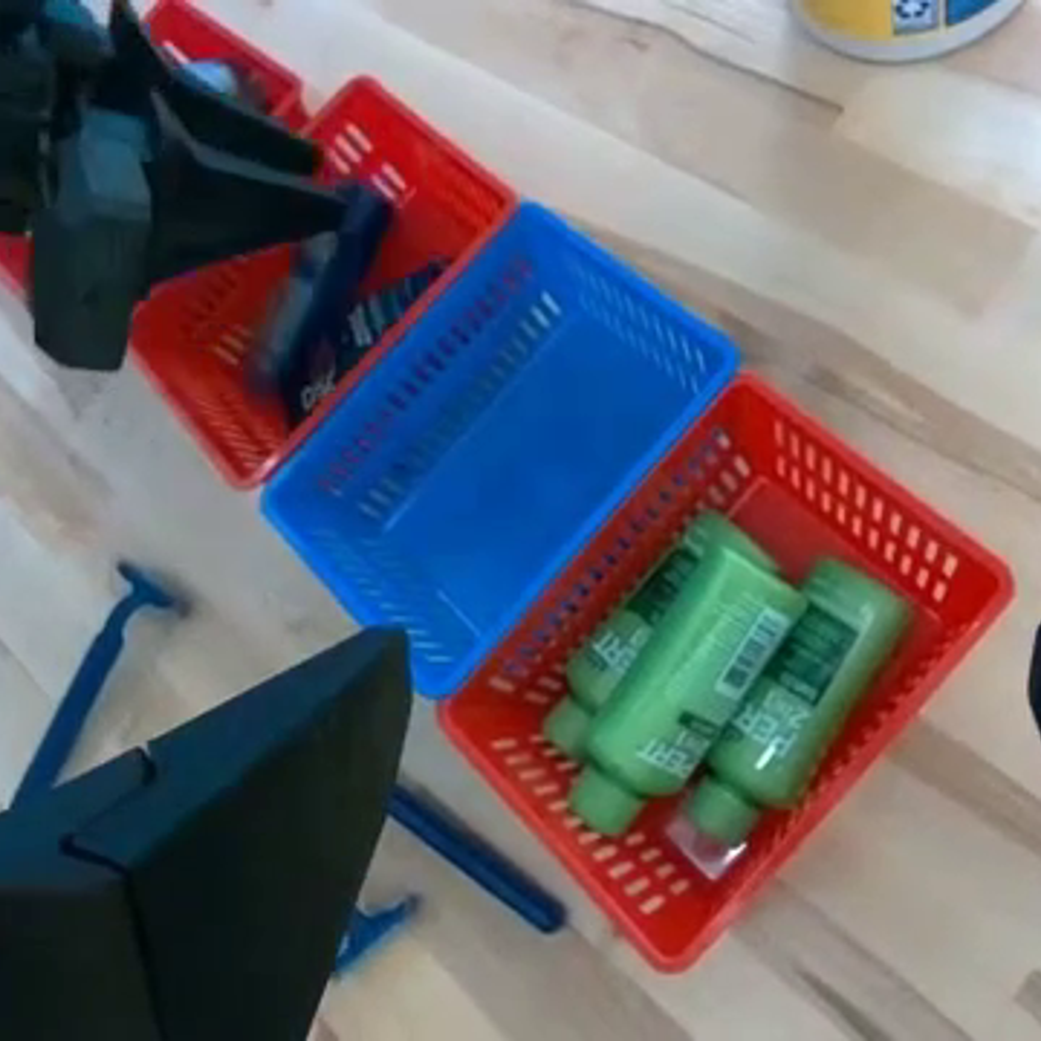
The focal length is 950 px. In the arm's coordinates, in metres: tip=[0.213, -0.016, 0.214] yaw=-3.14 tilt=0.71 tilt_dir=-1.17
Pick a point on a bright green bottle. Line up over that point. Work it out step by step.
Bright green bottle: at (605, 660)
Spot straight below the gripper: (888, 748)
Gap right in the image ≈ -0.094 m
Gap up in the image ≈ 0.031 m
Image right, in the arm's axes = (cos(yaw), sin(yaw)) = (cos(-3.14), sin(-3.14)) = (-1.000, -0.002)
Image up, in the arm's axes = (-sin(yaw), cos(yaw)) = (0.002, -1.000)
Move = gap right × image right + gap up × image up = -0.094 × (-1.000, -0.002) + 0.031 × (0.002, -1.000) = (0.094, -0.031) m
Target = tip + move = (0.213, -0.016) + (0.094, -0.031) = (0.307, -0.047) m
Distance to move = √(0.094² + (-0.031)²) = 0.099 m
Lined up to begin with (within 0.02 m)? 0.099 ≥ 0.02, so no
